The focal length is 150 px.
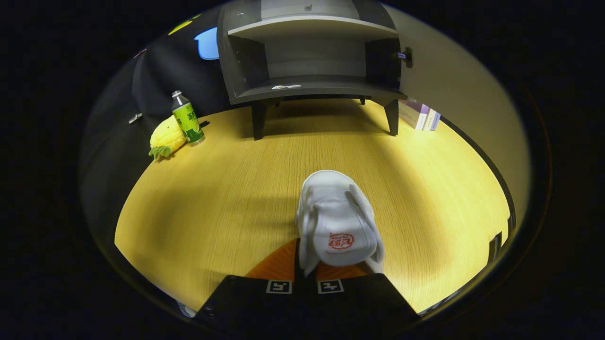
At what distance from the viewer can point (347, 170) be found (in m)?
0.244

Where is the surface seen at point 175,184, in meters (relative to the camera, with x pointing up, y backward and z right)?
(-0.020, -0.247, -0.284)

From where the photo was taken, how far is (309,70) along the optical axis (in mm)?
419

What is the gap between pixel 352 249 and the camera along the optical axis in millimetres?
102

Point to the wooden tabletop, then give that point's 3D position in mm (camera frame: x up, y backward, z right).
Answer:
(227, 189), at (-24, -231, -131)

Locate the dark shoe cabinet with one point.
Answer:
(312, 56)

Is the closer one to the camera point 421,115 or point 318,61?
point 421,115

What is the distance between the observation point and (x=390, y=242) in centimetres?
15.3

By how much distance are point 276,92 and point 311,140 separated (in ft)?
0.429

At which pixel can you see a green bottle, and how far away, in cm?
(187, 118), 28.9 cm

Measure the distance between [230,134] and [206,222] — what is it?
0.283 m

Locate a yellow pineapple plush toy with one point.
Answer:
[166, 137]

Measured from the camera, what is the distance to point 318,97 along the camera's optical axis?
0.532 metres

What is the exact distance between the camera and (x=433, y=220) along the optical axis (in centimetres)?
16.1

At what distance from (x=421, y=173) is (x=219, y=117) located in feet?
2.145

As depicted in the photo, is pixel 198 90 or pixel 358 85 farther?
pixel 198 90

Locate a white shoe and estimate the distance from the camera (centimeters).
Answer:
(336, 219), 12.6 centimeters

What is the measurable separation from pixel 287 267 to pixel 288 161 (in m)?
0.205

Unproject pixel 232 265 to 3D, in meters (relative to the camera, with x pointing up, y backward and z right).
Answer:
(-0.124, -0.143, -0.090)

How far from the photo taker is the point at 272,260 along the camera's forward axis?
0.100m

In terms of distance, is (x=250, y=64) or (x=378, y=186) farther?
(x=250, y=64)

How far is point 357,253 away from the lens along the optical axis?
0.098 metres
